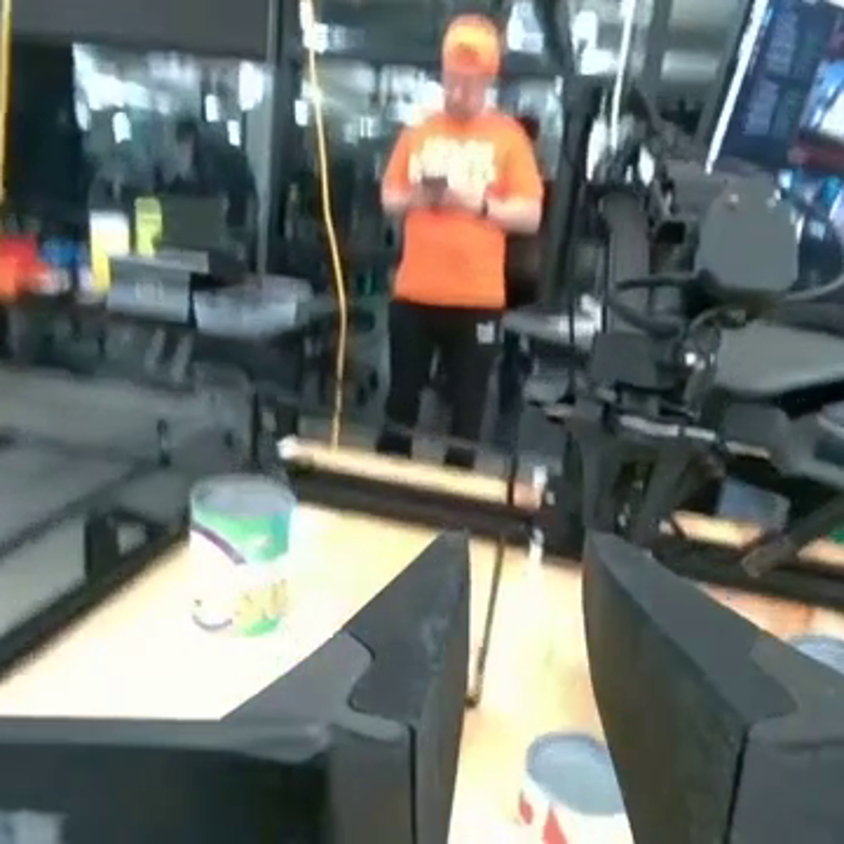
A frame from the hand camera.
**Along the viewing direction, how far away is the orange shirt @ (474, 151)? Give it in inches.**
Looks like 89.7 in.

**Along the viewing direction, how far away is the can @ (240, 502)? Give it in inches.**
Looks like 18.7 in.

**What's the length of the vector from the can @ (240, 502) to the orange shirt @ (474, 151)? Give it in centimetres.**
Straight line: 201.8 cm.

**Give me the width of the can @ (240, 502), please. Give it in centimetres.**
Something like 5.9 cm.

